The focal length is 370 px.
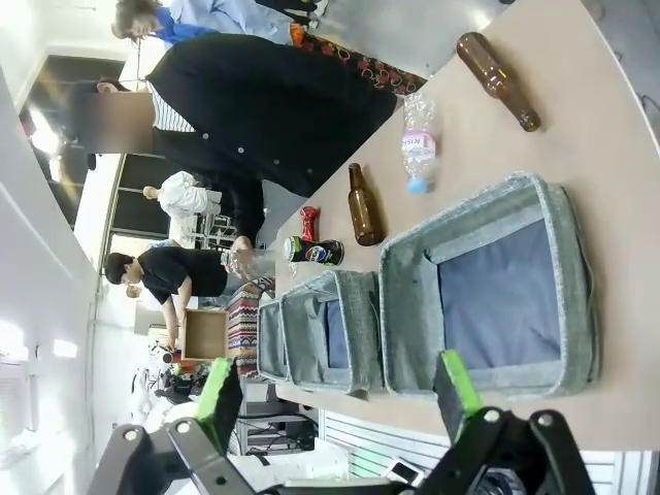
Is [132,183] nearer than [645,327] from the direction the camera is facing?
No

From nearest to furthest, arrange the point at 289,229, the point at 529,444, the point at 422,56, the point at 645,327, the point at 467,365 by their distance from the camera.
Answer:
the point at 529,444
the point at 645,327
the point at 467,365
the point at 289,229
the point at 422,56

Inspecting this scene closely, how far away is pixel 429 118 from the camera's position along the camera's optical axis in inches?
23.44

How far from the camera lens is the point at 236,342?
2.351 metres

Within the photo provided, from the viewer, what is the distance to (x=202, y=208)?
14.855ft

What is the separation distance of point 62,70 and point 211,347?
172.26 inches

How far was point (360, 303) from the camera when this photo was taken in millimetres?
629

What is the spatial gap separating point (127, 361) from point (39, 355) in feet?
8.241

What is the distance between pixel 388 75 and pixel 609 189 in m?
1.541

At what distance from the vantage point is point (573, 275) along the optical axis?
0.295 m

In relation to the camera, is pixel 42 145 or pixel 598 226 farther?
pixel 42 145

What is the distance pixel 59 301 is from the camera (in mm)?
3395

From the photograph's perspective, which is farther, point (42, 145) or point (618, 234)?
point (42, 145)

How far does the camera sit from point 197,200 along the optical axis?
4.404 metres

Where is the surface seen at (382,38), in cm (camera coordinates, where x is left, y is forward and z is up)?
(-37.1, 230.2, 152.8)

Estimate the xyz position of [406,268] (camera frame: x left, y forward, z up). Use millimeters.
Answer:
(-117, 554, -22)

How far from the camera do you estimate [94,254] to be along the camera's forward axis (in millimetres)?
4870

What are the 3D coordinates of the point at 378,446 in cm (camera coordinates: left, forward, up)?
(-12.6, 85.3, -48.9)

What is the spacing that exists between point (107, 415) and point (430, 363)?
5982 millimetres

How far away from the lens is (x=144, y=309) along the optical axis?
5510 mm

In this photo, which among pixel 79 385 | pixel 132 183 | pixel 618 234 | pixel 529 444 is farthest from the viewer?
pixel 132 183

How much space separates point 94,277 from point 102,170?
174.9 centimetres

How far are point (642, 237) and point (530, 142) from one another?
0.638ft
